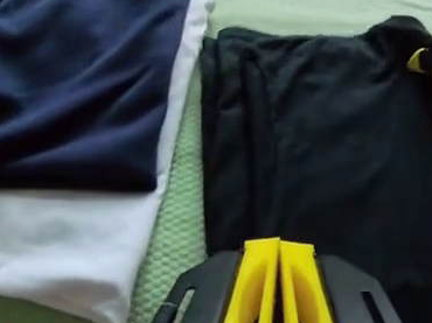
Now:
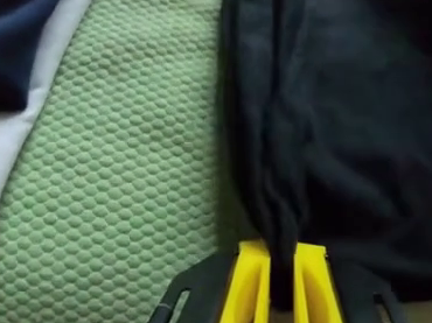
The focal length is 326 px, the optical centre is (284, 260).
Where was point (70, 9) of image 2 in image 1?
[172, 115]
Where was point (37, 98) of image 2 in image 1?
[163, 181]
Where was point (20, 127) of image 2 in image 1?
[155, 202]
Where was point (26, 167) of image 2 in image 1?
[162, 229]
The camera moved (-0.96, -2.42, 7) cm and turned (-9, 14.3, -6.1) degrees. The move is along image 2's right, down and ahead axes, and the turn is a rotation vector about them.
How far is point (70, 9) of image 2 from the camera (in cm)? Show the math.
Same point in image 1: (172, 115)
Lens distortion: too large to triangulate
Depth by eye ≈ 13.8 cm
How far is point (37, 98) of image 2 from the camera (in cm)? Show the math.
Same point in image 1: (163, 181)
Lens distortion: too large to triangulate
Depth by eye ≈ 13.9 cm
